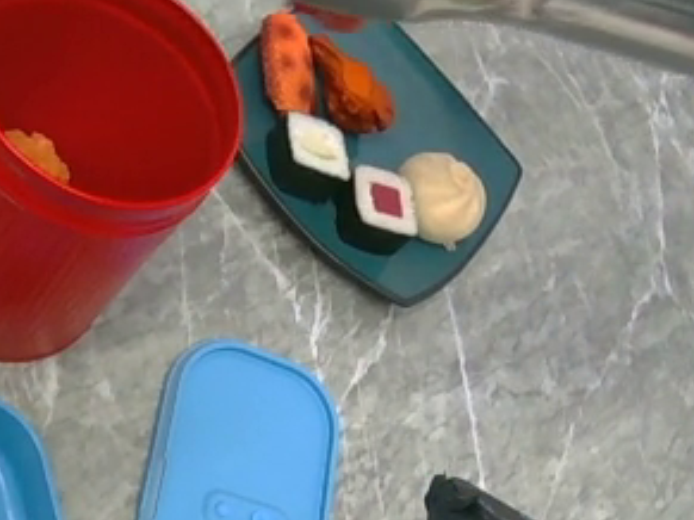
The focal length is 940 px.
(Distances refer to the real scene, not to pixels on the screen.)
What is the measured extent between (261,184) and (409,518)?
0.21 meters

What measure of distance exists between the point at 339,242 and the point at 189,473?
0.563 ft

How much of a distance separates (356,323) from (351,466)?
0.289 ft

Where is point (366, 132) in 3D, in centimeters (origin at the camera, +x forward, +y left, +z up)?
(59.2, -0.9, 7.6)

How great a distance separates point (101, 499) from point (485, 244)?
32.8cm

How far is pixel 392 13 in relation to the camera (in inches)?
11.17

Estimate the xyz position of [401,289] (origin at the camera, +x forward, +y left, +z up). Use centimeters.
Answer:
(55.2, -3.0, -1.8)

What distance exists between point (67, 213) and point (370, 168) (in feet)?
0.90

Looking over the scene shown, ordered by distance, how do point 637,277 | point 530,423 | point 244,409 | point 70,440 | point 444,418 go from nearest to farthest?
point 70,440
point 244,409
point 444,418
point 530,423
point 637,277

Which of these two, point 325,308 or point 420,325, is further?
point 420,325

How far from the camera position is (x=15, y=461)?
384mm

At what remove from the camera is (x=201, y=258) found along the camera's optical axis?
0.51 m

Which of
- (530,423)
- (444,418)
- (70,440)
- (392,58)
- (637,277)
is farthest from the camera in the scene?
(637,277)

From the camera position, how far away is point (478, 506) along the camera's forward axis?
12.8 cm

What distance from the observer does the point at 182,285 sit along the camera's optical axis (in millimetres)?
498

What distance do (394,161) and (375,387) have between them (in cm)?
14.8

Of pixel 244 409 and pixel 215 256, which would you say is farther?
pixel 215 256

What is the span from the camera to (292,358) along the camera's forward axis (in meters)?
0.52

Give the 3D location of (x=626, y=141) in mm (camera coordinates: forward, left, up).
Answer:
(788, -213, 89)

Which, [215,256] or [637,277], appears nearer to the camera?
[215,256]

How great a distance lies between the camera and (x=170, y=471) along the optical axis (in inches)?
17.29

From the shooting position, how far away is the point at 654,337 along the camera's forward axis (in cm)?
70.4

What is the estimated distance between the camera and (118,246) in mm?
343
